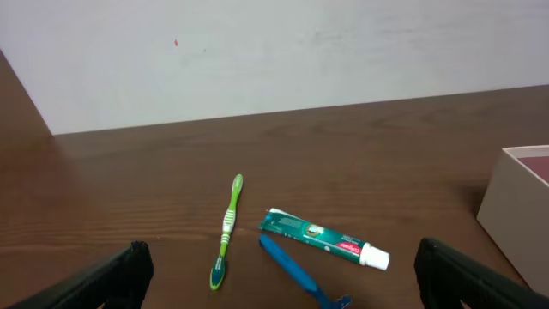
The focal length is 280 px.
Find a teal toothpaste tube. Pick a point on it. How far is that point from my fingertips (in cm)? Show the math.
Where the fingertips would meet: at (273, 253), depth ~ 9.5 cm
Teal toothpaste tube: at (280, 223), depth ~ 31.5 cm
Forward = object depth - fingertip depth = 31.5 - 9.5 = 22.0 cm
Right of the fingertips ~ 0.6 cm
Down from the fingertips ~ 4.4 cm
Straight-line distance = sqrt(forward**2 + right**2 + down**2) = sqrt(22.0**2 + 0.6**2 + 4.4**2) = 22.4 cm
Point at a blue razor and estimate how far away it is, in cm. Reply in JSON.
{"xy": [290, 266], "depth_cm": 26.2}
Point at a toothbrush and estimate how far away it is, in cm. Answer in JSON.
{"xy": [218, 269], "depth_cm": 27.5}
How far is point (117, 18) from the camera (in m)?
0.506
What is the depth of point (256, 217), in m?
0.344
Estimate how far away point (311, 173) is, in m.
0.409
